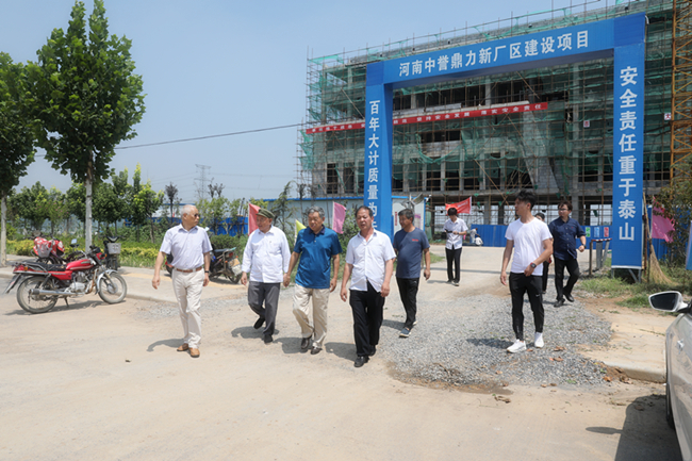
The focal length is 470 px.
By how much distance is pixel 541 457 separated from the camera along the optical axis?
297 centimetres

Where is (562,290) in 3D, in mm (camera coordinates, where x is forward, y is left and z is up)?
(7914, -3659, -1007)

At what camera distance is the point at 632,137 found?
10.4 metres

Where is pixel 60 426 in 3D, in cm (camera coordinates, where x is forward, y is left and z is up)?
(333, 203, -139)

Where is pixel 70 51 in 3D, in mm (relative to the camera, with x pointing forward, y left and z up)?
(11281, 6625, 4306)

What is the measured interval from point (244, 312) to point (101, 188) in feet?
57.1

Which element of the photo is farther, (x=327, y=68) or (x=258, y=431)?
(x=327, y=68)

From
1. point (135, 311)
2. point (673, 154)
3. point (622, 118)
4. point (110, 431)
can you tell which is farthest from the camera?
point (673, 154)

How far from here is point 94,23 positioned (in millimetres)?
11305

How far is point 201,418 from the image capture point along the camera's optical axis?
11.5 feet

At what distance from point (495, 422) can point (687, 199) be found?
915 cm

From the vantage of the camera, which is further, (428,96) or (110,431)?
(428,96)

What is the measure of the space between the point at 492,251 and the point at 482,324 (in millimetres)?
16185

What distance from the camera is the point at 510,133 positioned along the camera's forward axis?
102ft

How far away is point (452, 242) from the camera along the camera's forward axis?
10312 millimetres

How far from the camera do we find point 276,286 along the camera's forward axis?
5.85 meters

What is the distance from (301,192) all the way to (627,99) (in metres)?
27.8

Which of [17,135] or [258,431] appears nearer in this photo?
[258,431]

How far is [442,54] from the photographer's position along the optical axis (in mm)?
12961

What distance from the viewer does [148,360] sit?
5.09 metres

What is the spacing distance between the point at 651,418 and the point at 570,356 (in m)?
1.42

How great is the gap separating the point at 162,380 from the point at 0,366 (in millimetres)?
1868

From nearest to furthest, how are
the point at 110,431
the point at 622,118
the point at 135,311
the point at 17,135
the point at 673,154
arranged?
the point at 110,431 → the point at 135,311 → the point at 622,118 → the point at 17,135 → the point at 673,154
